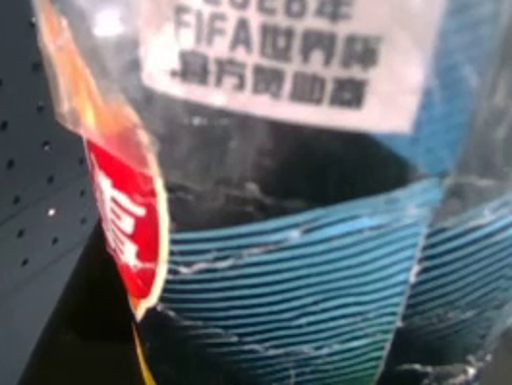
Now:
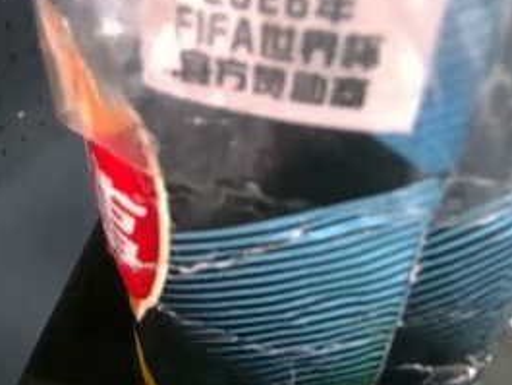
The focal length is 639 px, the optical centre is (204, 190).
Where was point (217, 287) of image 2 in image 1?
on the gripper
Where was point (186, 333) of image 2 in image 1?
on the gripper
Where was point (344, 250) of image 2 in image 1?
moved
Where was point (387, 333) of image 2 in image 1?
on the gripper
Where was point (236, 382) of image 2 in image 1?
on the gripper
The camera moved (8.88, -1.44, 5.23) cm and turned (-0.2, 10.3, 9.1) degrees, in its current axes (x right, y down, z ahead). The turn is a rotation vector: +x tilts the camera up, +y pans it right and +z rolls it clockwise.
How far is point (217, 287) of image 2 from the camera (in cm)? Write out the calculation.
In image 1: it moves with the camera, so can't triangulate
Estimated depth ≈ 5.7 cm
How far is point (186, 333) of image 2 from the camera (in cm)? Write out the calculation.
In image 1: it moves with the camera, so can't triangulate
Estimated depth ≈ 6.1 cm
